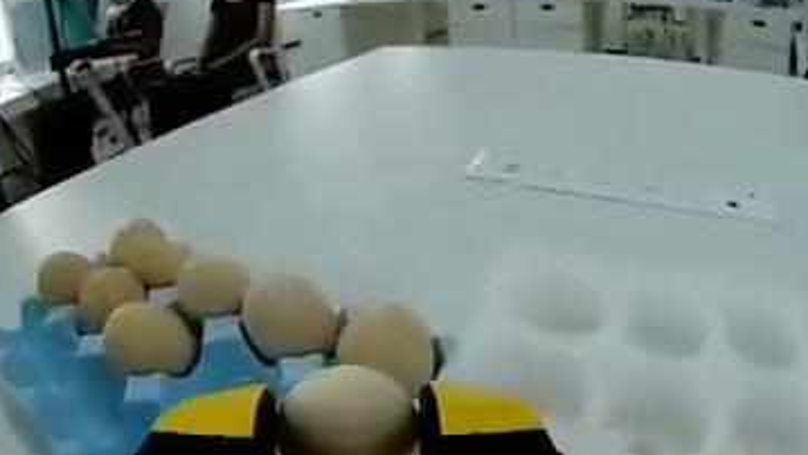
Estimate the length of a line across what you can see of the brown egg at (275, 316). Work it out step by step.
Actual size ≈ 4.2 cm
Edge pixels: (241, 316), (334, 316)
Apparent size = 334 - 241 = 93 px
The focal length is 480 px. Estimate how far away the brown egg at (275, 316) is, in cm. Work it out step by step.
Depth = focal length × actual size / apparent size = 480 × 4.2 / 93 = 21.7 cm
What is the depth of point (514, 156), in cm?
44.5
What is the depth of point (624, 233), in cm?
29.6
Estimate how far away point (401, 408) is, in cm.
10.2
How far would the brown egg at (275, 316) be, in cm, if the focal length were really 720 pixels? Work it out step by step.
Depth = focal length × actual size / apparent size = 720 × 4.2 / 93 = 32.5 cm
